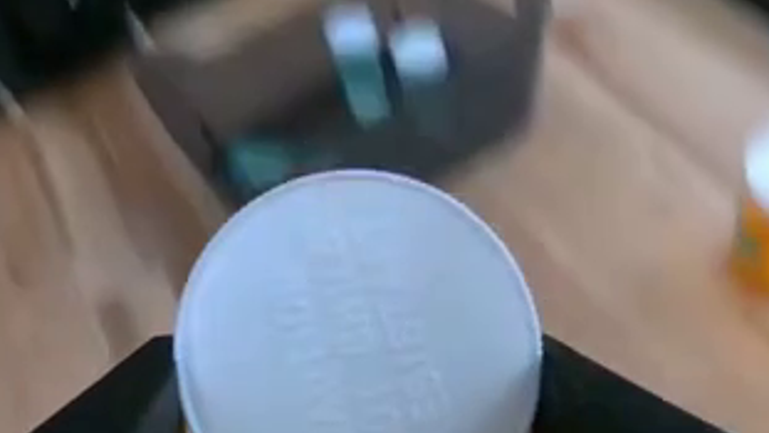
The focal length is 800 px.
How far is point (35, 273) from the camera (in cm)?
47.2
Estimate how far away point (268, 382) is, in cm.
9.5
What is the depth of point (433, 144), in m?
0.399
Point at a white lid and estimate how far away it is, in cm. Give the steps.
Position in the image: (357, 340)
Edges: (176, 356), (540, 356)
Apparent size = 540 − 176 = 364 px
Real size ≈ 4.4 cm
Depth = focal length × real size / apparent size = 800 × 4.4 / 364 = 9.7 cm
